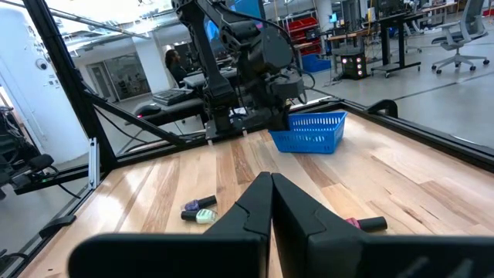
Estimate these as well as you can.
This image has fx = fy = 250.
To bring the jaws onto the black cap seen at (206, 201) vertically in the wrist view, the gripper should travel 20.2 cm down.
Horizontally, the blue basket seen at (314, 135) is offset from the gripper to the right.
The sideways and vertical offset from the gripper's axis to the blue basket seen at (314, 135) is 12.5 cm right and 11.7 cm down.
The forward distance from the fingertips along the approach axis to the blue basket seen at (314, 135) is 38.9 cm.
